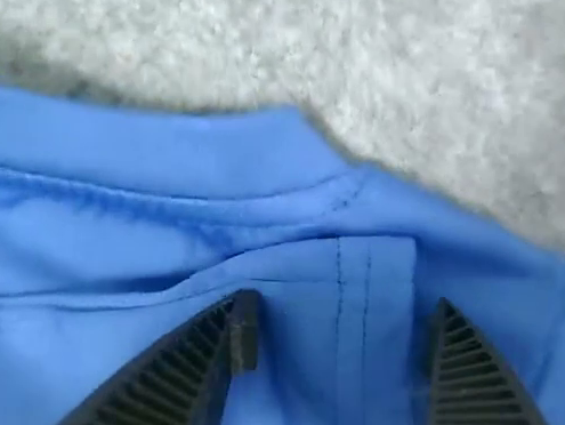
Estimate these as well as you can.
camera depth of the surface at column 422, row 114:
12.4 centimetres.
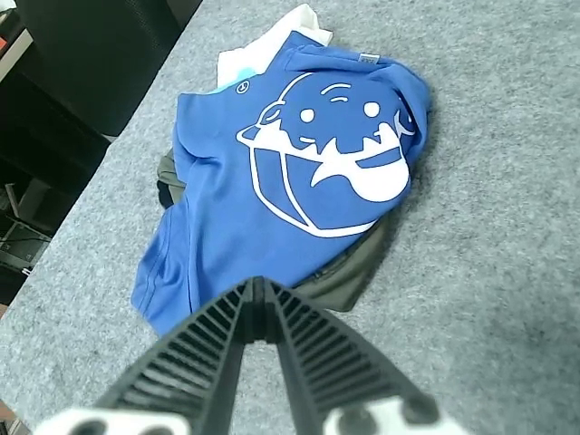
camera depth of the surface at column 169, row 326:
30.9 centimetres.
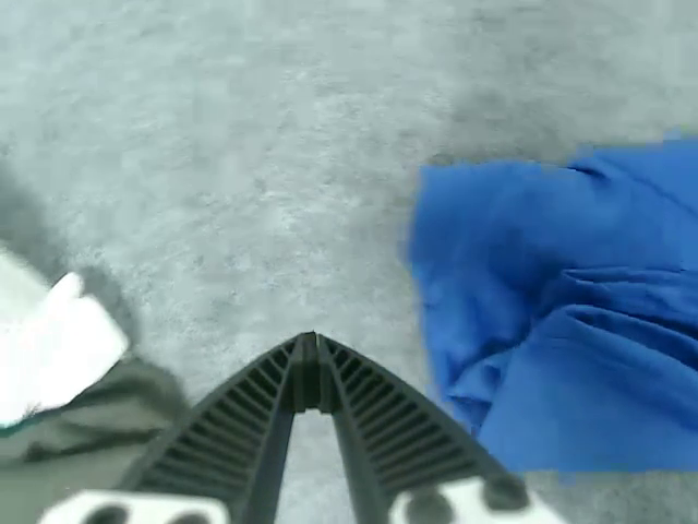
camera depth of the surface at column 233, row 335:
23.0 centimetres.
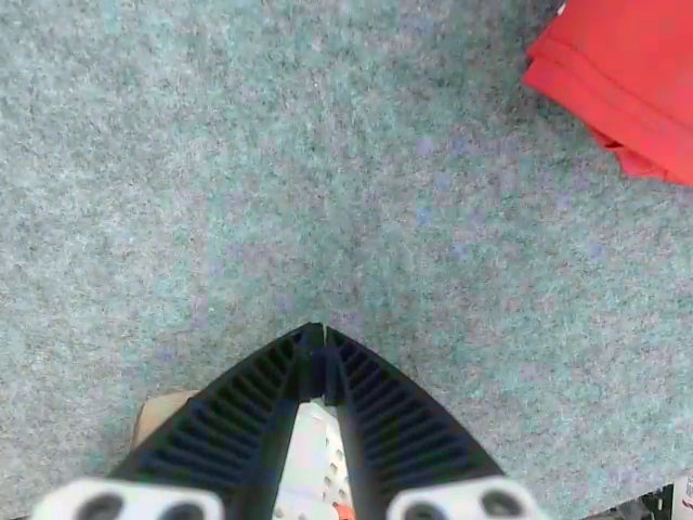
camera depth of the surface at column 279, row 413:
10.4 centimetres.
